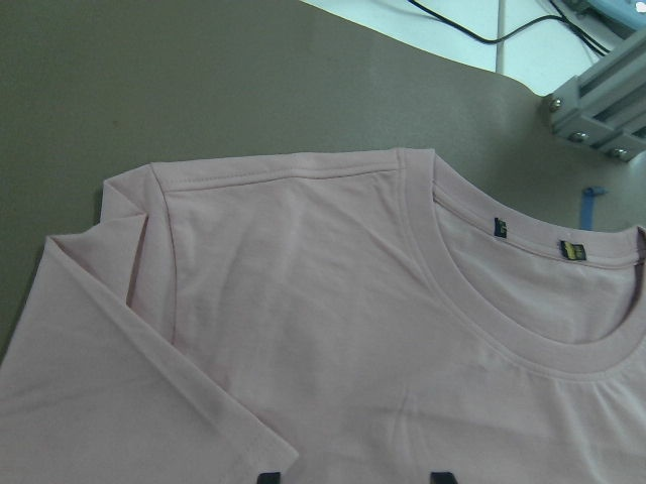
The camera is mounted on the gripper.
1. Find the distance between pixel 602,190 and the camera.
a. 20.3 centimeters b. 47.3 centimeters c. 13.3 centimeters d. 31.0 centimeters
d. 31.0 centimeters
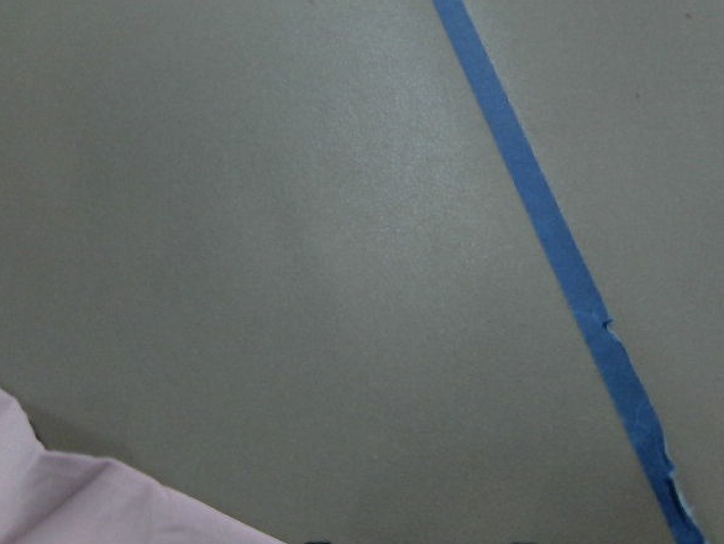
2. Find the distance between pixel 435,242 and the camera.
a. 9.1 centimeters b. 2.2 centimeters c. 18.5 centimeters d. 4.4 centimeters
c. 18.5 centimeters
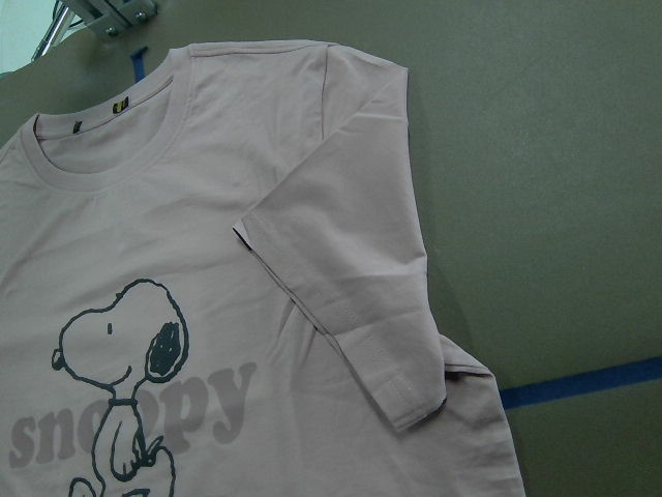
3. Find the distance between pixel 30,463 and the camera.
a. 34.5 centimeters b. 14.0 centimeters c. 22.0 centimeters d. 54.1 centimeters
a. 34.5 centimeters
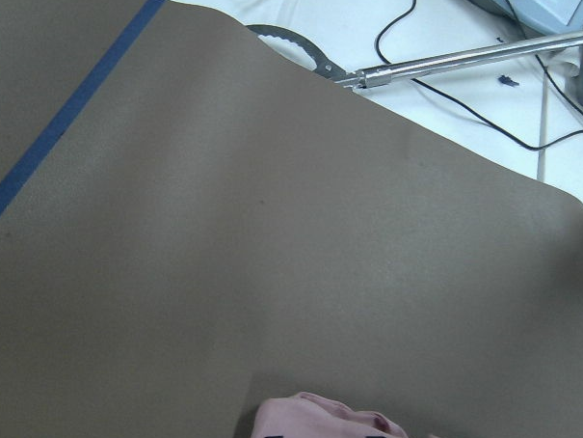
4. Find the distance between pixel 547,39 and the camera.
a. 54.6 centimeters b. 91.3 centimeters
a. 54.6 centimeters
